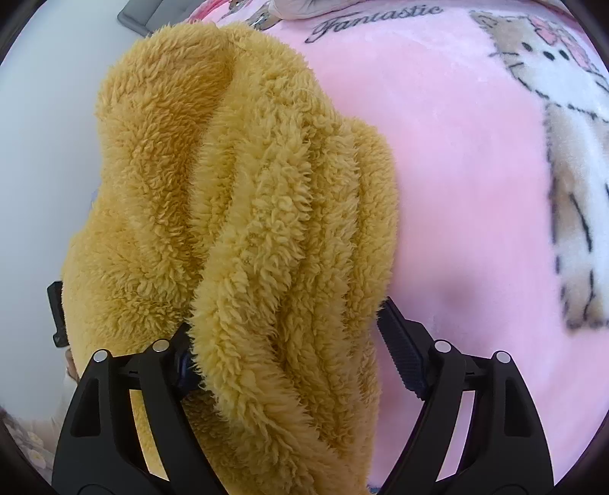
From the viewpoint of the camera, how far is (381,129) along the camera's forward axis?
6.11 inches

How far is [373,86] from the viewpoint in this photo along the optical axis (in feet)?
0.537

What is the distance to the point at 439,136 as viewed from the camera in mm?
131

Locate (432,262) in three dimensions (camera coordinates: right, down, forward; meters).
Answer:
(0.078, 0.013, 0.126)

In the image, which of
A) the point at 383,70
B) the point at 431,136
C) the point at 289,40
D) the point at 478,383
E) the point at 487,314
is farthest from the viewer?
the point at 289,40

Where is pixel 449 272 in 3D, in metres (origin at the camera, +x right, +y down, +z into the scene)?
(0.087, 0.018, 0.119)

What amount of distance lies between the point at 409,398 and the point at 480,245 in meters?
0.106

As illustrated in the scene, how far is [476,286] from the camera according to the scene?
0.108m

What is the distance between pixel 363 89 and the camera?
0.169 meters

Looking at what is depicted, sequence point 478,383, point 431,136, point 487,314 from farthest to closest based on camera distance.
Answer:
point 431,136 → point 487,314 → point 478,383

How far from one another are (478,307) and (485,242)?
0.038m

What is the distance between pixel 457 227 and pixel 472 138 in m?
0.065

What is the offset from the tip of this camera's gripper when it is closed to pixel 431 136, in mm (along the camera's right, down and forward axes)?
(88, -109, 5)

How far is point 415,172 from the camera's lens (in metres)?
0.139

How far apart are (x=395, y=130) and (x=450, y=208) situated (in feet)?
0.230

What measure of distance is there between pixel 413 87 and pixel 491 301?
165 millimetres

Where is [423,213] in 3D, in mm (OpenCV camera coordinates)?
(76, -18, 133)

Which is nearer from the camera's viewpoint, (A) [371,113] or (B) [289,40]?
(A) [371,113]

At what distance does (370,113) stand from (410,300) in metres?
0.142

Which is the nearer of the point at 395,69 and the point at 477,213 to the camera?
the point at 477,213

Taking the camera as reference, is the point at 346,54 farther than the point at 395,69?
Yes

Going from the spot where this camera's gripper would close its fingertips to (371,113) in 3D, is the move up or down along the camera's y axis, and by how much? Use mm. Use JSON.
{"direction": "up", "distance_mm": 138}

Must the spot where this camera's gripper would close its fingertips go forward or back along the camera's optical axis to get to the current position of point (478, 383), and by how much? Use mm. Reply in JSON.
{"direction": "back", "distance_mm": 72}

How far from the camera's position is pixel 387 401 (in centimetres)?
12.4

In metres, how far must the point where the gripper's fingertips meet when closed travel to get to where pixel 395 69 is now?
0.205

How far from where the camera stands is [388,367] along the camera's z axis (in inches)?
5.13

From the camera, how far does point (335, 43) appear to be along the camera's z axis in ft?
0.648
